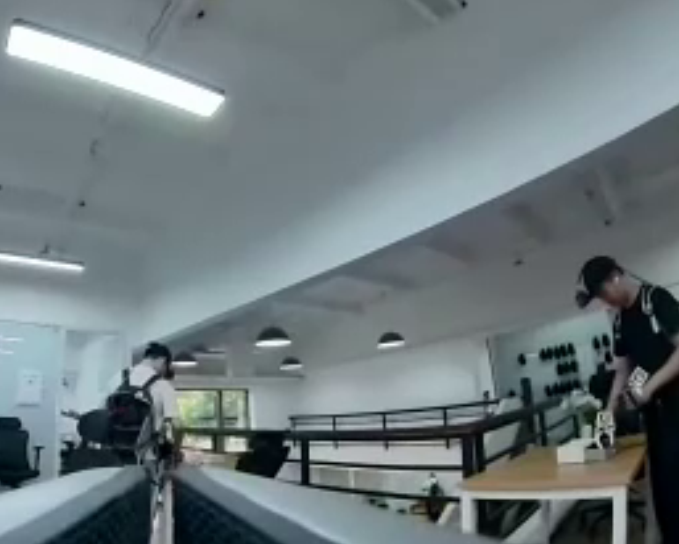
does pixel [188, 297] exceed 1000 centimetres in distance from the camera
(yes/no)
no
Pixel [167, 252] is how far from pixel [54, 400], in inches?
103.2 inches
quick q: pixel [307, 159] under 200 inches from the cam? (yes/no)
yes
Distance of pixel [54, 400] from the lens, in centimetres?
420.5 centimetres
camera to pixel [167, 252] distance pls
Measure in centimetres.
505.6 centimetres
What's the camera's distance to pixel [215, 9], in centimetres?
236.5 centimetres
